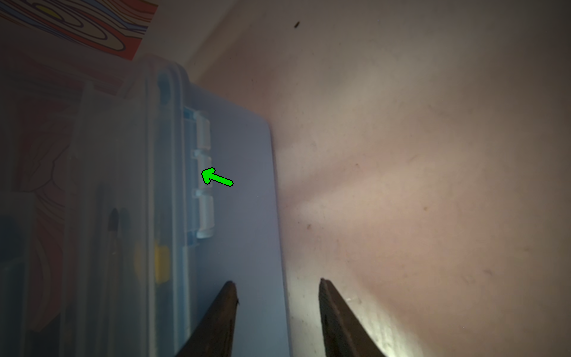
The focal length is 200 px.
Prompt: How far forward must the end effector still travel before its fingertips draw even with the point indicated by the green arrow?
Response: 1 in

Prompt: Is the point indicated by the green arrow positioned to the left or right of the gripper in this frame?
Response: left

